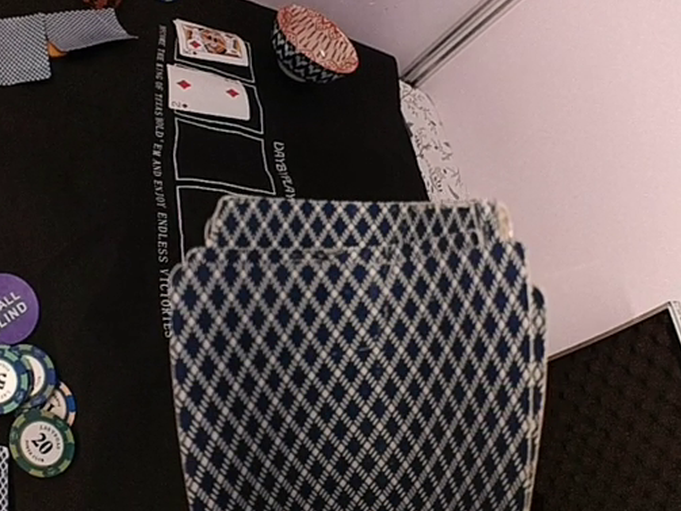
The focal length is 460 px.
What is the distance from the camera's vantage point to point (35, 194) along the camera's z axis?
0.274 metres

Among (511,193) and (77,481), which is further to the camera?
(511,193)

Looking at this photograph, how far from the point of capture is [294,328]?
5.6 cm

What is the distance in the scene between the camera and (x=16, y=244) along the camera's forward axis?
25.3 cm

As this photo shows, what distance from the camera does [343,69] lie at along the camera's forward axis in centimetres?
49.8

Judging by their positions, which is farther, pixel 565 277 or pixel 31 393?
pixel 565 277

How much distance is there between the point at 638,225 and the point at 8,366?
60.6cm

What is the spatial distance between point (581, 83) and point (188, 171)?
1.662 feet

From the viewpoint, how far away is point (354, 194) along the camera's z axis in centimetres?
49.4

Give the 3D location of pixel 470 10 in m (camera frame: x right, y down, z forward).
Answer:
(0.213, -0.399, 0.660)

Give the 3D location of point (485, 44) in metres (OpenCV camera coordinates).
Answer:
(0.234, -0.339, 0.665)

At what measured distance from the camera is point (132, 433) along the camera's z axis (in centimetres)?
25.5

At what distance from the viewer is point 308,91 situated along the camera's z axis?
526 millimetres

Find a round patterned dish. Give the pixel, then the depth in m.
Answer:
(316, 42), 0.496 m

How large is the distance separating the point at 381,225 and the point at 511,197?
60.2cm

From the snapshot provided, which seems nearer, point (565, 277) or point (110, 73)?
point (110, 73)

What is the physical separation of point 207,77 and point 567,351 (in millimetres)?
443

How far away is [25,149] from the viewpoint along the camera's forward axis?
27.9 cm
